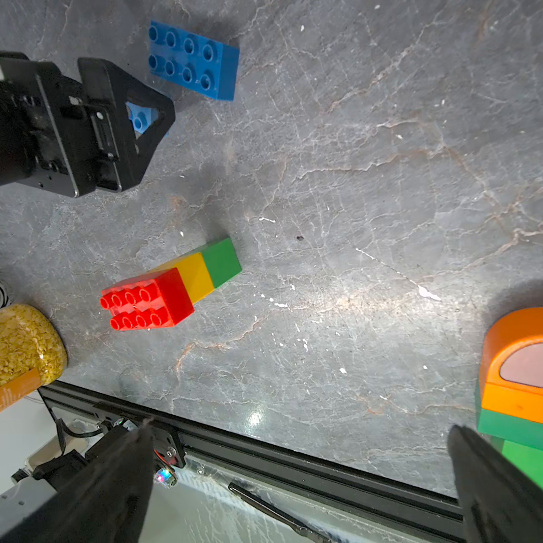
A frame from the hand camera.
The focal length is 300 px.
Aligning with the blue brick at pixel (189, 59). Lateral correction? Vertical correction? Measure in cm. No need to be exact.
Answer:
The sideways and vertical offset from the gripper's axis to the blue brick at pixel (189, 59) is 8 cm to the left and 12 cm up.
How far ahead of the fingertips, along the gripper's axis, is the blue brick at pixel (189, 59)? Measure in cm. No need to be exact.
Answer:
The forward distance from the fingertips along the approach axis to the blue brick at pixel (189, 59) is 19 cm.
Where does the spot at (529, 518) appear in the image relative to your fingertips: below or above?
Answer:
In the image, the spot at (529, 518) is below the fingertips.
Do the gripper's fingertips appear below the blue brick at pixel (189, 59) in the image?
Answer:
Yes.
